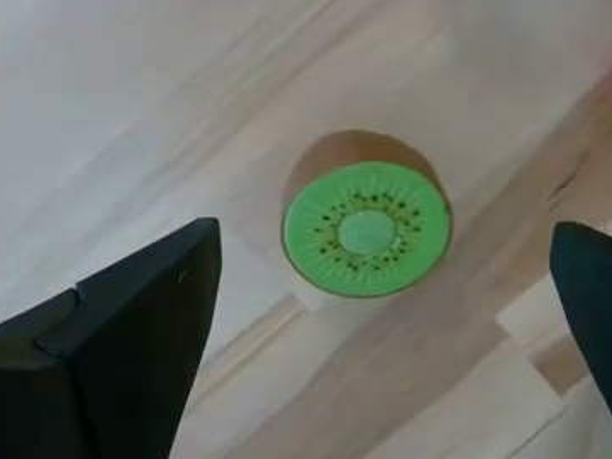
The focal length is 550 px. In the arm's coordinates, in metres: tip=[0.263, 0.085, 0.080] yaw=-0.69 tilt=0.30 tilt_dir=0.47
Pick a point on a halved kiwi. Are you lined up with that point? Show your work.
Halved kiwi: pixel (367, 231)
Where the gripper would land: (354, 216)
Gap right in the image ~ 0.004 m
Gap up in the image ~ -0.005 m
Image right, in the arm's axes = (cos(yaw), sin(yaw)) = (cos(-0.69), sin(-0.69)) = (0.771, -0.637)
Image up, in the arm's axes = (-sin(yaw), cos(yaw)) = (0.637, 0.771)
Move = gap right * image right + gap up * image up = 0.004 * (0.771, -0.637) + (-0.005) * (0.637, 0.771) = (0.000, -0.006) m
Goal = tip + move = (0.263, 0.085) + (0.000, -0.006) = (0.263, 0.079) m
Length of the move = sqrt(0.000**2 + (-0.006)**2) = 0.006 m
Lined up (within 0.02 m)? 0.006 < 0.02, so yes
